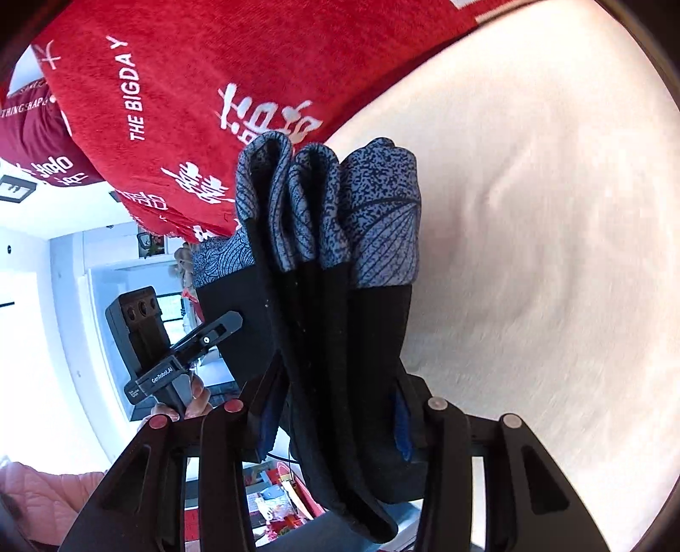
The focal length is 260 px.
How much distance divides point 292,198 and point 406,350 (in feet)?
0.59

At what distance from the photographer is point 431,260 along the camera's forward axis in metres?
0.19

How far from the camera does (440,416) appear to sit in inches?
2.80

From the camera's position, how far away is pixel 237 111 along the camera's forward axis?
23.5 cm

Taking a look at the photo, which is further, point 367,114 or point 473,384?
point 367,114

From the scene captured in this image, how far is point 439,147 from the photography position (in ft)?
0.57

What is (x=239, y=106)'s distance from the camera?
0.22 meters

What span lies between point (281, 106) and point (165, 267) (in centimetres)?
482.3

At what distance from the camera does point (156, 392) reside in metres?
0.21

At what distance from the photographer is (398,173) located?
8.8 centimetres

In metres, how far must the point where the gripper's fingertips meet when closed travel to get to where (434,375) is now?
0.11

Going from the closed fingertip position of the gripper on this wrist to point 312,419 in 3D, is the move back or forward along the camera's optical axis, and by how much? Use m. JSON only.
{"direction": "back", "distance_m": 0.038}

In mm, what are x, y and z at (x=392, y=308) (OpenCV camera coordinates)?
(21, 7, 91)

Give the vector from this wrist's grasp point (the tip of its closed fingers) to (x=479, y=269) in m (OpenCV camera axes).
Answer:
(0.097, -0.049, 0.027)

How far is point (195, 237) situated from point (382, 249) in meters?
1.46

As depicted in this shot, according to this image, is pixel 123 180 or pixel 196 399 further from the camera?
pixel 123 180

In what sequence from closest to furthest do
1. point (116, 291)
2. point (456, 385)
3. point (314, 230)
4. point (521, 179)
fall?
point (314, 230)
point (521, 179)
point (456, 385)
point (116, 291)

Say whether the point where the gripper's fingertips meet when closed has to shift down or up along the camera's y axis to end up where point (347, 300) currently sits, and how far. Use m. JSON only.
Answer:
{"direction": "up", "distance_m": 0.032}

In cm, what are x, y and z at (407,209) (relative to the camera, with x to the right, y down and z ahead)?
(2.7, -2.9, 8.9)

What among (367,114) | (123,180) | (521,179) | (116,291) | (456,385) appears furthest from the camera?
(116,291)

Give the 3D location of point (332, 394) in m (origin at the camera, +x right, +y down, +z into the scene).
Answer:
(-0.001, 0.038, 0.089)

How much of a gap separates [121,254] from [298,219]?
350.1cm

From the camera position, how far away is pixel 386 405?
0.09 metres

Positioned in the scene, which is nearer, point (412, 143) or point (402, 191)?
point (402, 191)

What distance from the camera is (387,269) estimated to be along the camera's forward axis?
0.293 feet

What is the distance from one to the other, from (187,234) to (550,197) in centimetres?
156.4

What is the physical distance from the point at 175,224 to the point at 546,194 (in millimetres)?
1368
